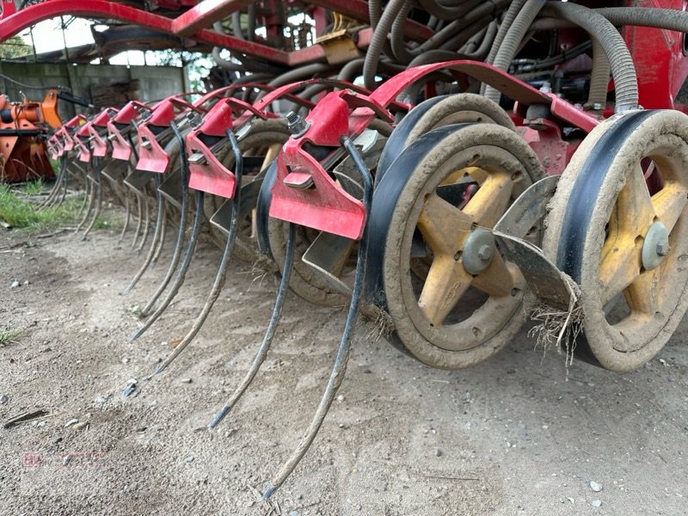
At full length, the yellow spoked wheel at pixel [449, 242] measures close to 35.4 cm.
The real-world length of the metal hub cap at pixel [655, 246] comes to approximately 7.2 cm.
